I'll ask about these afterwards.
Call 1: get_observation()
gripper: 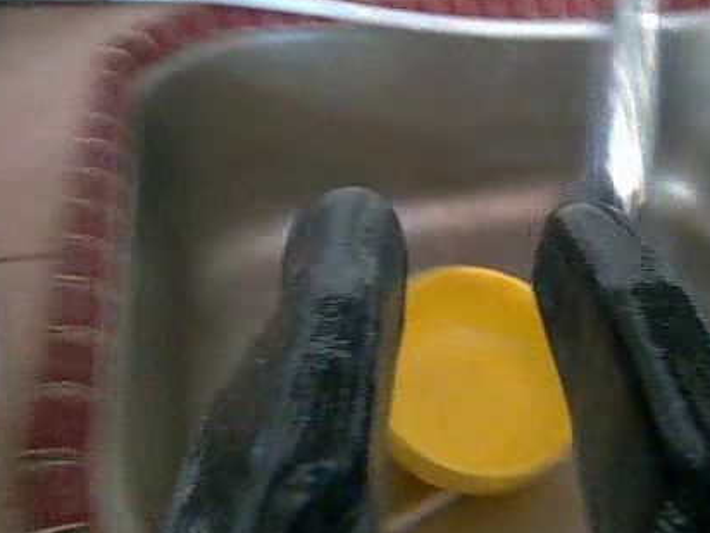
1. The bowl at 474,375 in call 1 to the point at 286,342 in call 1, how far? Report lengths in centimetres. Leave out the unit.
26.7
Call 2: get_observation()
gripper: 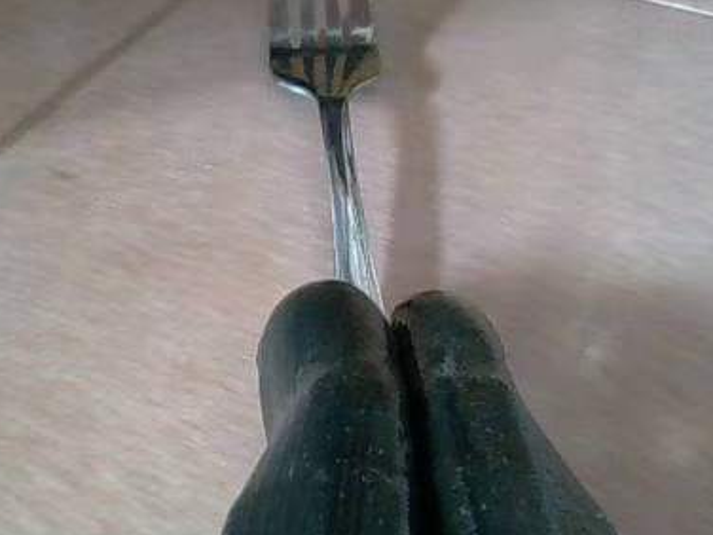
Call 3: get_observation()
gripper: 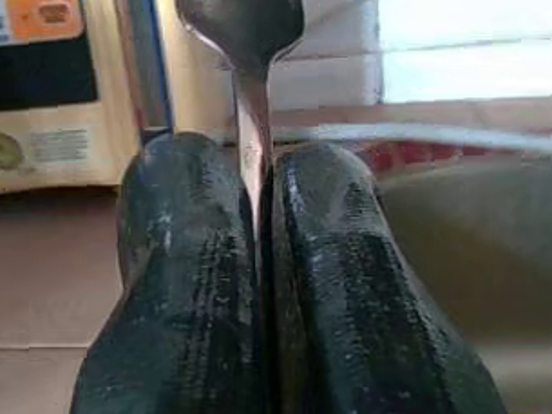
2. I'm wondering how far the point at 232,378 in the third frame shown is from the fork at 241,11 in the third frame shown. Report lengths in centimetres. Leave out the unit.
8.4
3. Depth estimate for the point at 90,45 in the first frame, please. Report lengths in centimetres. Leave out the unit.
33.2
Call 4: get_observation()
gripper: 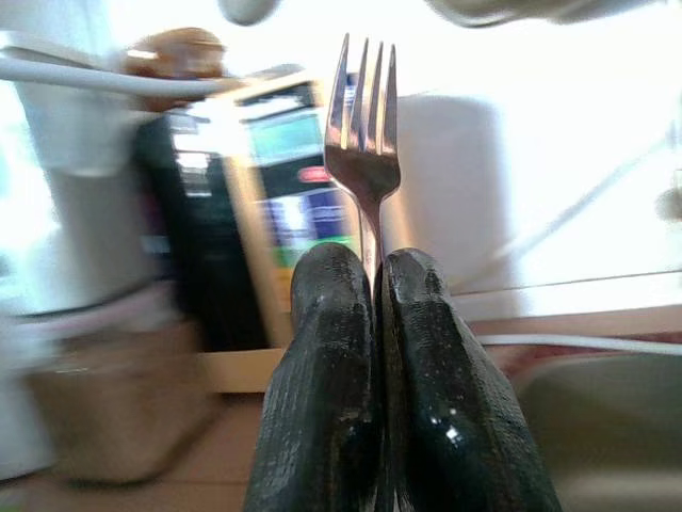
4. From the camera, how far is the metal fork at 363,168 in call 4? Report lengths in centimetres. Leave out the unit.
13.3
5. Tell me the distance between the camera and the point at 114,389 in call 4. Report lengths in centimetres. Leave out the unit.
31.5
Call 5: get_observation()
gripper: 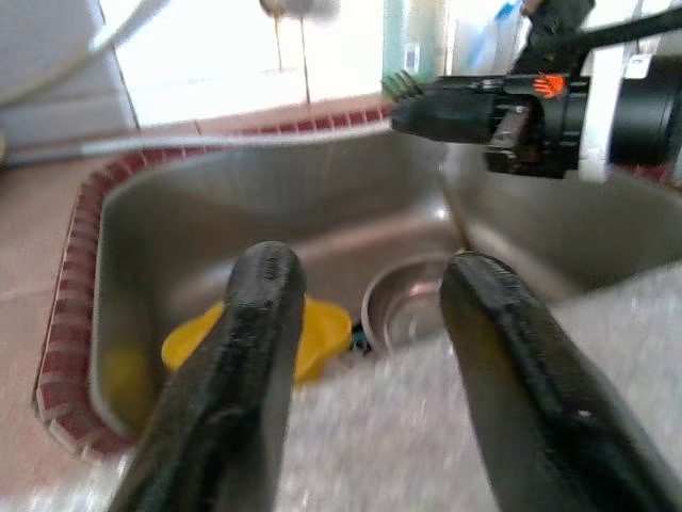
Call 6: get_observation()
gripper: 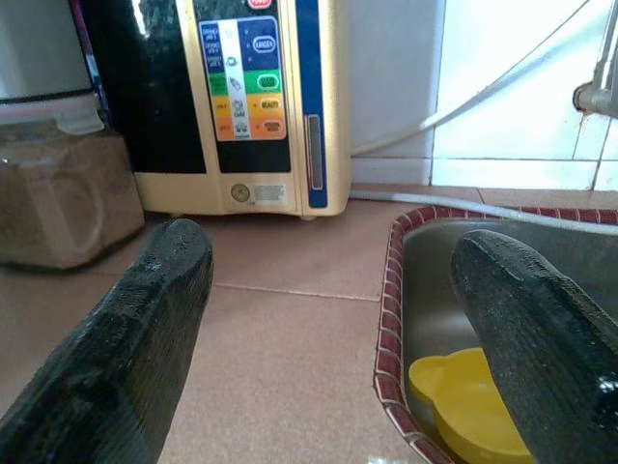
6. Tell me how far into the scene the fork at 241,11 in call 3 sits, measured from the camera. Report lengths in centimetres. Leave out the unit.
12.8
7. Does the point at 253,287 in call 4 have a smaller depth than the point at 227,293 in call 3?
nope
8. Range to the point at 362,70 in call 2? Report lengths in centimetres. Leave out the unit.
16.5
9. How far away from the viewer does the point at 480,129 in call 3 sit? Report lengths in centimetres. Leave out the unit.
42.7
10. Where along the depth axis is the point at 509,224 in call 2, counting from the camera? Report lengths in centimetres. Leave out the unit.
14.4
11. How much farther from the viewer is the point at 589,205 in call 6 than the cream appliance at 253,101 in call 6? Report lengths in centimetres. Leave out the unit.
9.6
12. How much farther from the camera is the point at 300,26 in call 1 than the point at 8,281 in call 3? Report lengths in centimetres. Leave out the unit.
4.9
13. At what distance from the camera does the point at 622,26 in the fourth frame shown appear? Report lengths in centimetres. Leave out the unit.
42.0
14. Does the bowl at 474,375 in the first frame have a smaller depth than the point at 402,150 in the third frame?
yep
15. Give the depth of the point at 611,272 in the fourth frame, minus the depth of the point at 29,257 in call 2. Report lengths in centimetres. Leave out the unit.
33.6
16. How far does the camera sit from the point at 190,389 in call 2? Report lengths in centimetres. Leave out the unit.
11.6
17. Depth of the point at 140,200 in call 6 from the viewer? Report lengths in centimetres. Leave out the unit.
40.8
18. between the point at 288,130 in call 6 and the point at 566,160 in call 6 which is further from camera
point at 566,160 in call 6
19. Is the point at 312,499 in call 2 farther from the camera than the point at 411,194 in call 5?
nope
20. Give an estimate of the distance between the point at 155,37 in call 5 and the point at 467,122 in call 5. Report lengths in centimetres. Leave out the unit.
34.0
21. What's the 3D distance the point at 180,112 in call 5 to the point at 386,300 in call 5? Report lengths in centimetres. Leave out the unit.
29.3
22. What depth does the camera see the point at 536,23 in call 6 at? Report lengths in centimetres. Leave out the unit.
42.0
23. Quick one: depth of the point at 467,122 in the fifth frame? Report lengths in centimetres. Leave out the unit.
23.4
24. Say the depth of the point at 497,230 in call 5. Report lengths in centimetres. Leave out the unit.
49.9
